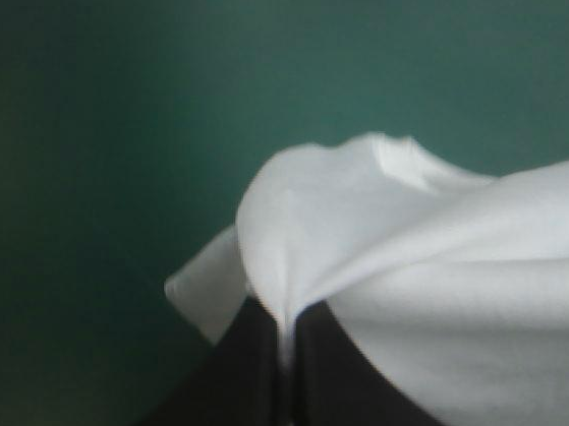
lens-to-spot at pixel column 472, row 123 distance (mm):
369
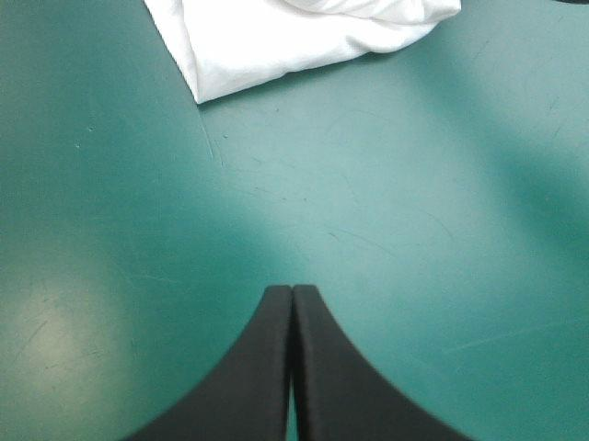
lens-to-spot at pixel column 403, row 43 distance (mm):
319
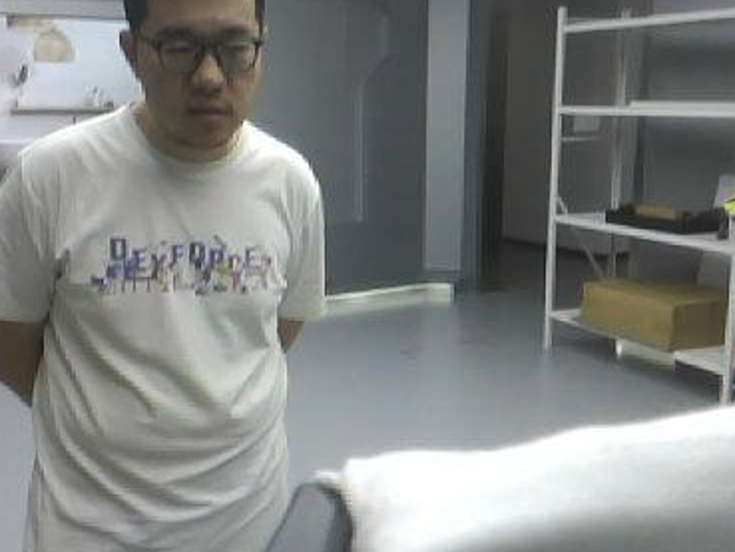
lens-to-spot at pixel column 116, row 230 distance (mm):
1197
